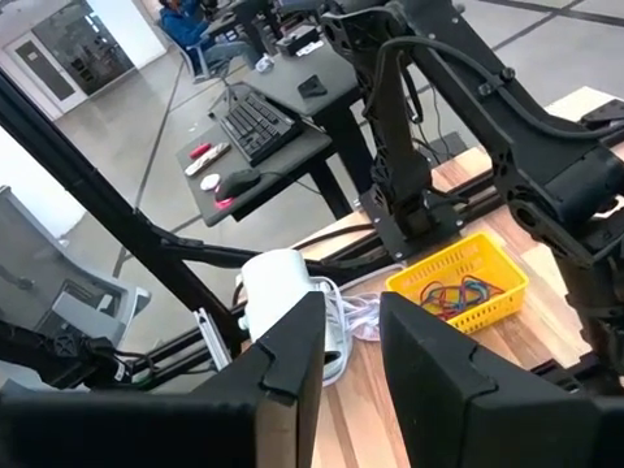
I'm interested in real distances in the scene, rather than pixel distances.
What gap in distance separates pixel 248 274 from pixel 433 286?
10.28 inches

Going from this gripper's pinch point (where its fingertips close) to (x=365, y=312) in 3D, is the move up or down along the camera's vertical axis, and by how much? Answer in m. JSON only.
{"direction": "down", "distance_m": 0.091}

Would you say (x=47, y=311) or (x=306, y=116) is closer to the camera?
(x=306, y=116)

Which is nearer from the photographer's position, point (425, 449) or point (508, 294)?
point (425, 449)

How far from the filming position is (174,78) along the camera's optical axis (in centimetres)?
523.7

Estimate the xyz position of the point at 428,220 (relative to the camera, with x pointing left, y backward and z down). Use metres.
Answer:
(-0.182, -0.661, -0.021)

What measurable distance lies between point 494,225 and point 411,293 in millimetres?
177

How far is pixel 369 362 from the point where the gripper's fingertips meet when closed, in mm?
502

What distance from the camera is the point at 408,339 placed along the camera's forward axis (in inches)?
3.16

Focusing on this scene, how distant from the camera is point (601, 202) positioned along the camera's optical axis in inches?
11.94

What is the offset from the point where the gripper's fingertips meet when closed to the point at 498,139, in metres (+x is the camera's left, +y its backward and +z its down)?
(-0.132, -0.212, -0.091)

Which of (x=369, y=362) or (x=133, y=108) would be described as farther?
(x=133, y=108)

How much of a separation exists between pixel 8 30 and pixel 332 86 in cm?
586.9

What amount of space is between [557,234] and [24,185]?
4.330 meters

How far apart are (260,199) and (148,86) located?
5.119 metres

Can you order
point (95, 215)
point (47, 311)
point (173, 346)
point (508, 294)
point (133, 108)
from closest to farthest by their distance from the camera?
point (508, 294) → point (95, 215) → point (173, 346) → point (47, 311) → point (133, 108)

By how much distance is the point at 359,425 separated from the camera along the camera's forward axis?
0.522m

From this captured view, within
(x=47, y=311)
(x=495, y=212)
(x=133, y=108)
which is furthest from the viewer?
(x=133, y=108)

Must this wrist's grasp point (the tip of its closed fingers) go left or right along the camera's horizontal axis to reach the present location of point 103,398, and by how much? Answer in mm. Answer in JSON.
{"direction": "left", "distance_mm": 28}

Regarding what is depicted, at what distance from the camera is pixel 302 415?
0.066 metres

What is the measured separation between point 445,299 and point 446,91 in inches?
12.83

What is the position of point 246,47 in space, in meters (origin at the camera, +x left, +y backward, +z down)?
(0.526, -3.380, -1.495)

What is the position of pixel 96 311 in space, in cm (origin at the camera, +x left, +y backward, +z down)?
(77.2, -150.7, 27.8)

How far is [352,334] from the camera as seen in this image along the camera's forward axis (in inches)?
24.31

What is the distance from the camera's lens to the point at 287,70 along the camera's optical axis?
1.228m

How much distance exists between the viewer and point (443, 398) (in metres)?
0.065

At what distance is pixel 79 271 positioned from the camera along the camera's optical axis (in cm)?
159.1
